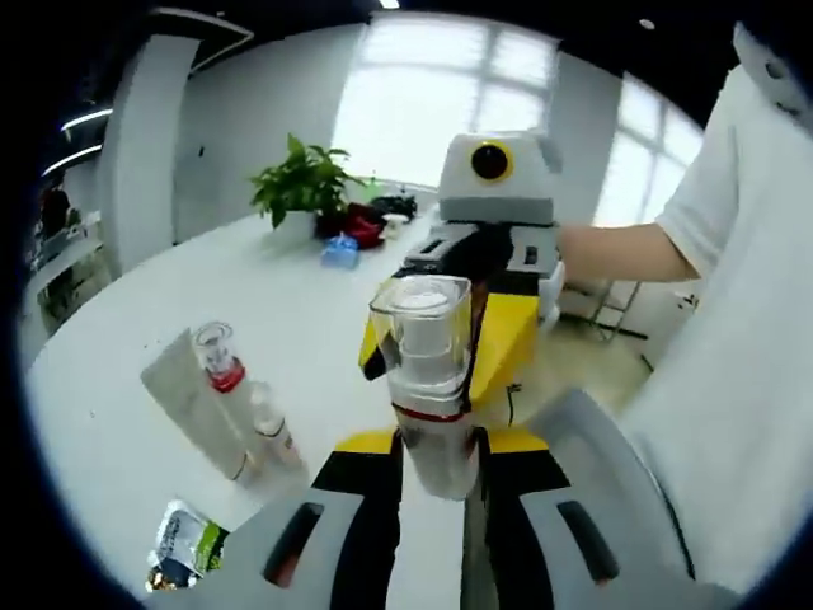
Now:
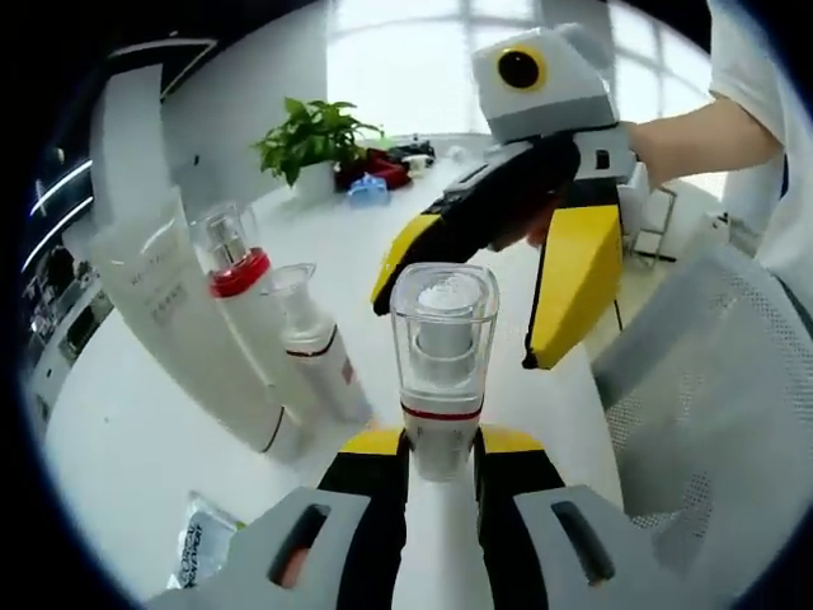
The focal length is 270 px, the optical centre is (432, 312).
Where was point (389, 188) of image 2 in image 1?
[359, 250]
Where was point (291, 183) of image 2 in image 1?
[275, 225]
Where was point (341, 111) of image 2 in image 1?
[334, 159]
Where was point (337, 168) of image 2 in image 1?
[320, 213]
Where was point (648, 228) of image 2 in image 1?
[611, 304]
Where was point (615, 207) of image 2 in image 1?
moved
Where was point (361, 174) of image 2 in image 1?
[337, 233]
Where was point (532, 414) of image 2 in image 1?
[408, 489]
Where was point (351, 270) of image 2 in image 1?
[306, 340]
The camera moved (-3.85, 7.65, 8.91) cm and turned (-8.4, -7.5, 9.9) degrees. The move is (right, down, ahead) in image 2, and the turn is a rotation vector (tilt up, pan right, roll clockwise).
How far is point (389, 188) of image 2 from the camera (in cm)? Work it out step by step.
Match in image 1: (359, 250)
Lens distortion: too large to triangulate
Depth by eye ≈ 76.3 cm
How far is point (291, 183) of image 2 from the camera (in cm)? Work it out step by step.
Match in image 1: (275, 225)
Lens distortion: too large to triangulate
Depth by eye ≈ 62.7 cm
